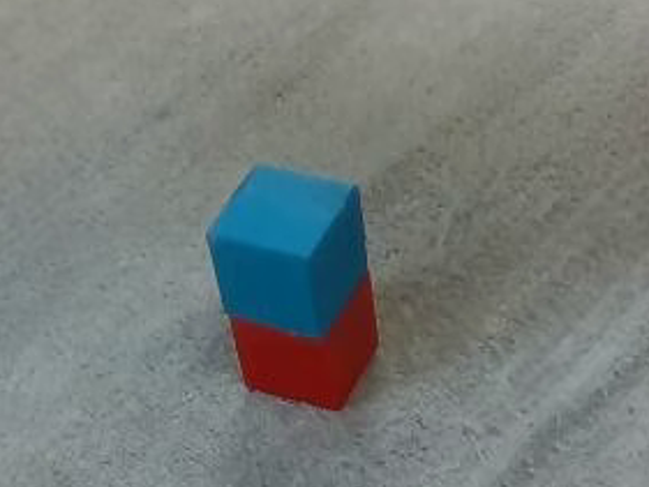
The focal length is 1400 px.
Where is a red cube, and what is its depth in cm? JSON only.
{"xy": [308, 345], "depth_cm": 49.6}
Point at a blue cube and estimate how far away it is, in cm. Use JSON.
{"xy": [287, 248], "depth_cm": 46.6}
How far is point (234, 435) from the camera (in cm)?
51.8
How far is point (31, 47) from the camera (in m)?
0.701
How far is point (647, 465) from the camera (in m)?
0.494
